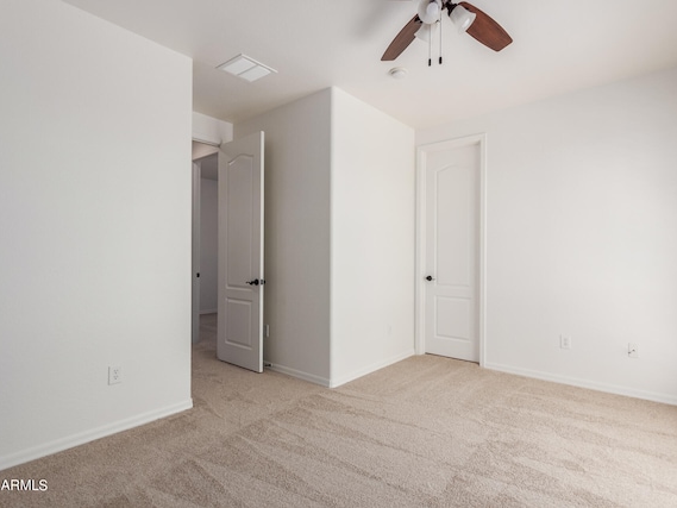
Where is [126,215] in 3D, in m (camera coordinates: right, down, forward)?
(-1.37, -0.25, 2.64)

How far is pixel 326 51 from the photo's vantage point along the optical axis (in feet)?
9.46

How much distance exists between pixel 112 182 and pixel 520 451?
9.78 ft

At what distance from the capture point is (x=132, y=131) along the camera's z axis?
268 cm

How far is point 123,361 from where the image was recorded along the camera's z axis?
8.59 ft

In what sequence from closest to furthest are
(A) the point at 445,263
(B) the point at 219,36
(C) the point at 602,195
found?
(B) the point at 219,36
(C) the point at 602,195
(A) the point at 445,263

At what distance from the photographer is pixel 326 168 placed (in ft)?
11.5

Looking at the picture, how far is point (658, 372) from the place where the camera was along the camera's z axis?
10.3 ft

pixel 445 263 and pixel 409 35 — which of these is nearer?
pixel 409 35

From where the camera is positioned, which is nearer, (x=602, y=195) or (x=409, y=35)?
(x=409, y=35)

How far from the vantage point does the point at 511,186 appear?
12.9 ft

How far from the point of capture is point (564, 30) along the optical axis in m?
2.57

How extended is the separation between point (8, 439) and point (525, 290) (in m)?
3.96

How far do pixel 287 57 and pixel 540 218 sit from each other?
8.68 ft

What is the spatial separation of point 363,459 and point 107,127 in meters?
2.53

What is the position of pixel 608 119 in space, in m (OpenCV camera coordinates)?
(2.29, -1.14, 3.38)

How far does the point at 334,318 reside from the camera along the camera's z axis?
3.51 m

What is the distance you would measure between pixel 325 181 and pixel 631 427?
2.88 m

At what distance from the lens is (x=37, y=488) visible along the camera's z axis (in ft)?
6.47

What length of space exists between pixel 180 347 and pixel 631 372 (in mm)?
3573

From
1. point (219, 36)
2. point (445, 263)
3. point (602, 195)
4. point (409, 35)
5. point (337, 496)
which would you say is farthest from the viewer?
point (445, 263)

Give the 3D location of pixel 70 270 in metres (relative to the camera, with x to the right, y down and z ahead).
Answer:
(-1.57, 0.10, 2.39)

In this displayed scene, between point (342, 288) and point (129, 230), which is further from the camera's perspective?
point (342, 288)
